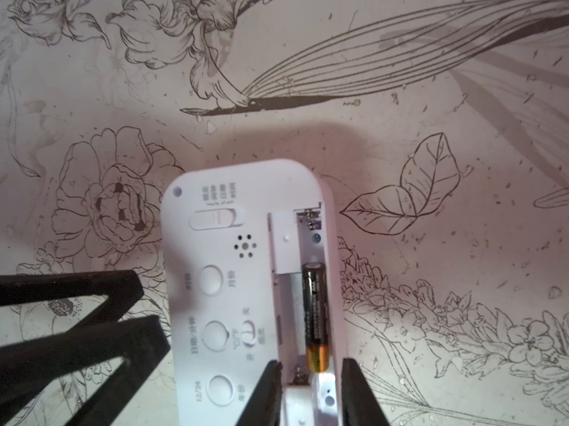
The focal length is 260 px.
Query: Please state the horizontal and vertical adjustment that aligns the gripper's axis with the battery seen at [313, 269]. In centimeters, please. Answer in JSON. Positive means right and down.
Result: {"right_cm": 0.0, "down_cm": -2.5}
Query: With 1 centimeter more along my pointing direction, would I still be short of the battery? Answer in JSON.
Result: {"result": true}
